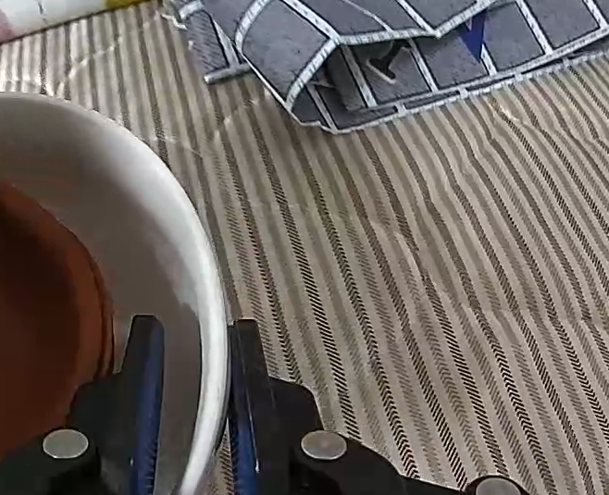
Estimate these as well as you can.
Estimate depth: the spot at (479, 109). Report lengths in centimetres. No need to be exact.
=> 28 centimetres.
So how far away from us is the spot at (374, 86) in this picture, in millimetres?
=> 274 millimetres.
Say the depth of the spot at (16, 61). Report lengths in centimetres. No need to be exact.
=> 31 centimetres.
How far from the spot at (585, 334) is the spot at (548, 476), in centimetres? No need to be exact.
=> 6 centimetres.
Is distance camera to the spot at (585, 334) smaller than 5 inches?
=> Nope.
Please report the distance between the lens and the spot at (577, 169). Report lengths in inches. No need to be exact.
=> 10 inches.
